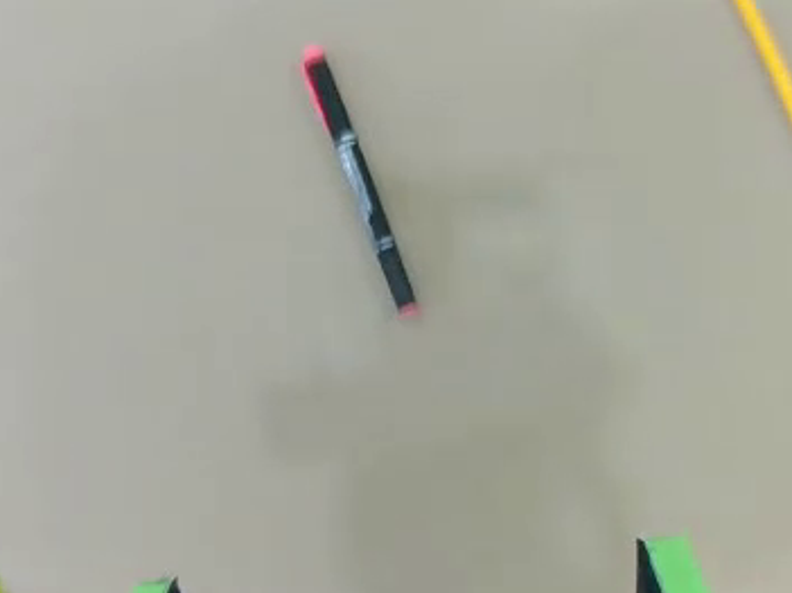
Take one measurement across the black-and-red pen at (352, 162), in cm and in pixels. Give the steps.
Real size ≈ 13.8 cm
Endpoints: (308, 51), (413, 313)
Size in the image = sqrt((413 - 308)^2 + (313 - 51)^2) = 282 px
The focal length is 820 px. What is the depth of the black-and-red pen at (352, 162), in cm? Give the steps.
Distance from the camera = focal length * real size / size in the image = 820 * 13.8 / 282 = 40.1 cm
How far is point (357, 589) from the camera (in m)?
0.413
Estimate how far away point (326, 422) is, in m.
0.406
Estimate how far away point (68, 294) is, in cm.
41.3
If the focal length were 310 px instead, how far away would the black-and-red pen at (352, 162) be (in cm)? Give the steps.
Distance from the camera = focal length * real size / size in the image = 310 * 13.8 / 282 = 15.2 cm
